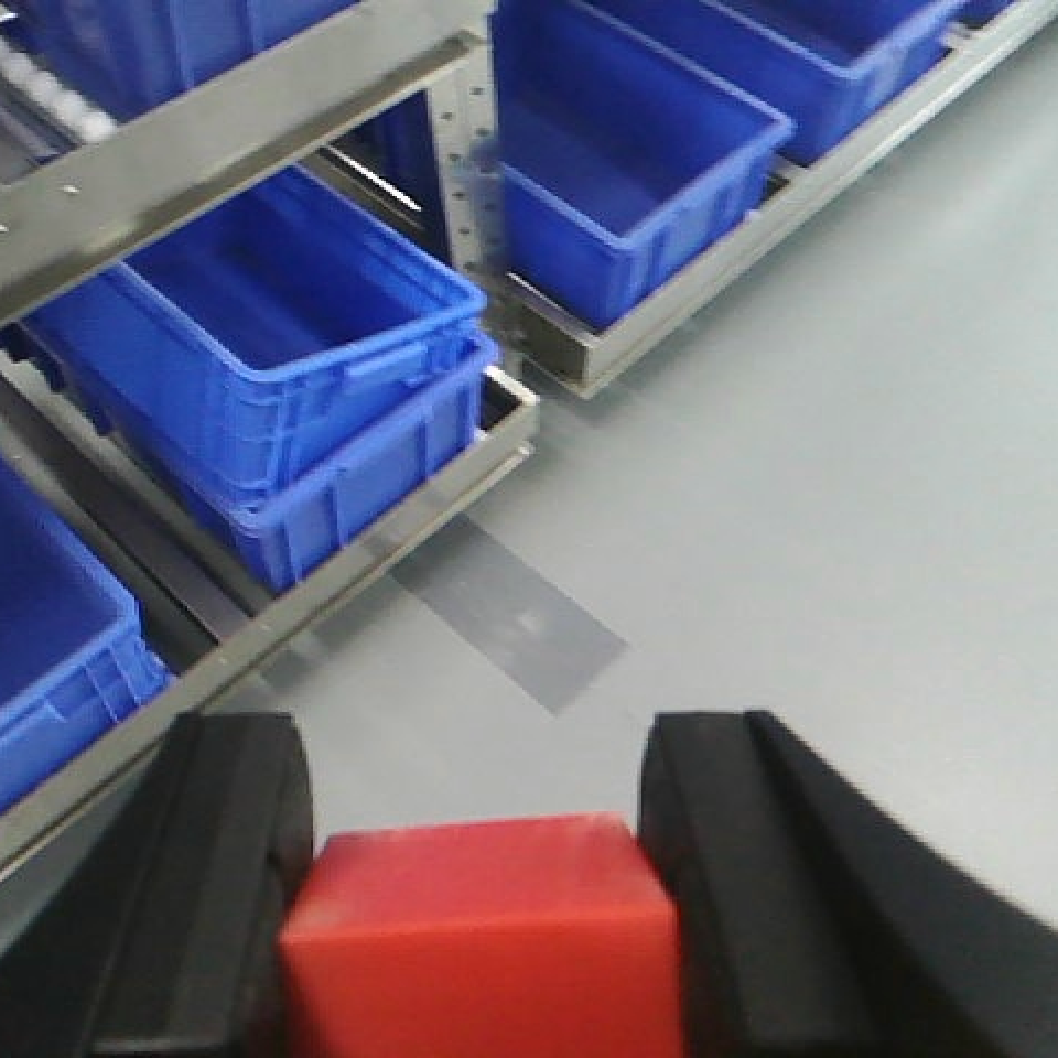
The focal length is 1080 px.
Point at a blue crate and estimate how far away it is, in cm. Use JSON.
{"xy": [638, 155], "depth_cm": 150.3}
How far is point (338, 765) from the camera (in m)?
1.176
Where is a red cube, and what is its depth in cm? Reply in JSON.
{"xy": [521, 937], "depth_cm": 9.2}
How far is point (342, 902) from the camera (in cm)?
9.9
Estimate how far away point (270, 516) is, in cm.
101.8
